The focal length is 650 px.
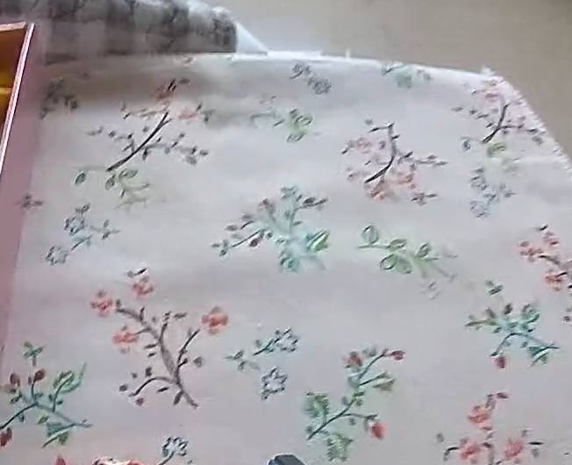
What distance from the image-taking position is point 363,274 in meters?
0.277

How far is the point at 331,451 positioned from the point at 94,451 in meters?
0.085

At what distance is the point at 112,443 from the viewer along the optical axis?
0.215 meters

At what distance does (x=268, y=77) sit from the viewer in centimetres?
34.2

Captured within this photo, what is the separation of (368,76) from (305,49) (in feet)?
1.947

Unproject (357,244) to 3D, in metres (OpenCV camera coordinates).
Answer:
(0.032, 0.005, 0.286)

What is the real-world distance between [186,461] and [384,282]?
0.113m

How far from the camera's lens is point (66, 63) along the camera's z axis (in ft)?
1.049

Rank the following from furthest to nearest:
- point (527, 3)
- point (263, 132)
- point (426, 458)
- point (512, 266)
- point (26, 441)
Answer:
point (527, 3)
point (263, 132)
point (512, 266)
point (426, 458)
point (26, 441)

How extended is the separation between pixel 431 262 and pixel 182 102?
146mm

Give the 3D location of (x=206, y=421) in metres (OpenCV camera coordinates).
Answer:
(-0.027, 0.067, 0.226)

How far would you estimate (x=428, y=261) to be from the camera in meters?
0.287

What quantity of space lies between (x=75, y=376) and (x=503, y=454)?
0.551 ft

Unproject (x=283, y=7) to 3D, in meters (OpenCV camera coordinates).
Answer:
(0.010, -0.352, 0.987)

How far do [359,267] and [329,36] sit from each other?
74.4 cm

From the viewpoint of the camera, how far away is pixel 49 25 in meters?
0.310

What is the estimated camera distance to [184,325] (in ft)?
0.817

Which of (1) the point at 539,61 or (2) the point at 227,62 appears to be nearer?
(2) the point at 227,62

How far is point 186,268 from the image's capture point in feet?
0.867

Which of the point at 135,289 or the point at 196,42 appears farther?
the point at 196,42

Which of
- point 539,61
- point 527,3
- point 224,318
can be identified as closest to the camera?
point 224,318

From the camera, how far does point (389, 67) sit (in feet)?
1.204
